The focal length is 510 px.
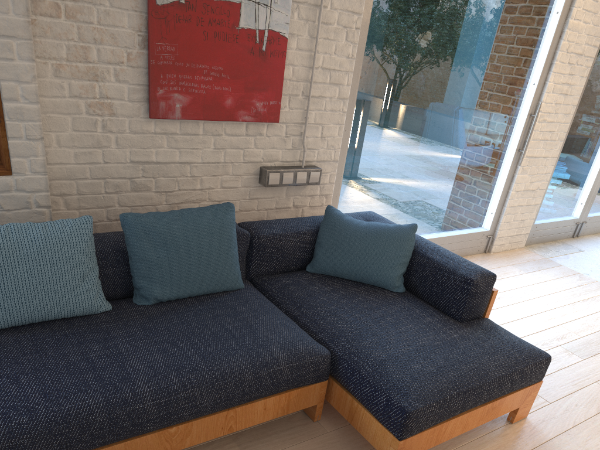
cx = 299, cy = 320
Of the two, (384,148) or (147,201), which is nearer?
(147,201)

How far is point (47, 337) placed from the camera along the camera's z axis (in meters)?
1.97

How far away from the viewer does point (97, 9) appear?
219 centimetres

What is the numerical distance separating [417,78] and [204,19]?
164 centimetres

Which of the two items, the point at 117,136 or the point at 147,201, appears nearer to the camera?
the point at 117,136

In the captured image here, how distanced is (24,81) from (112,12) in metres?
0.52

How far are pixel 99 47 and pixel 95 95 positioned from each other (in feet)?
0.66

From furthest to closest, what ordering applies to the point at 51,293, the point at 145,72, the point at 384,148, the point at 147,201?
the point at 384,148
the point at 147,201
the point at 145,72
the point at 51,293

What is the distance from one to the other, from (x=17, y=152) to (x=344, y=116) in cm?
187

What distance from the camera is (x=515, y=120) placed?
167 inches

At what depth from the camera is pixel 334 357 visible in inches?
89.0

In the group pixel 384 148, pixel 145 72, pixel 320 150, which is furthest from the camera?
pixel 384 148

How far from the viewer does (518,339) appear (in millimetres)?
2526

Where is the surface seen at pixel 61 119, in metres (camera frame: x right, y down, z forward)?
(-1.08, -0.91, 2.31)

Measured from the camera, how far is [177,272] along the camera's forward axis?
230cm

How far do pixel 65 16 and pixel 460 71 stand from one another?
2.65 m

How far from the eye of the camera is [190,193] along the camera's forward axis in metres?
2.84

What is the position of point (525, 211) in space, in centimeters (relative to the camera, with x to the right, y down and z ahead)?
(212, -103, 480)

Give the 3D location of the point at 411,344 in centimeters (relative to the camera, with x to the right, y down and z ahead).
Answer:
(51, 11, 231)

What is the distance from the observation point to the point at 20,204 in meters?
2.23

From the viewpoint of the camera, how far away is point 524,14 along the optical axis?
3730 millimetres

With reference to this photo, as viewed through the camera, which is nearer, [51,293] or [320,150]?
[51,293]

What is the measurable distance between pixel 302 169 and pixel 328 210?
0.36 metres
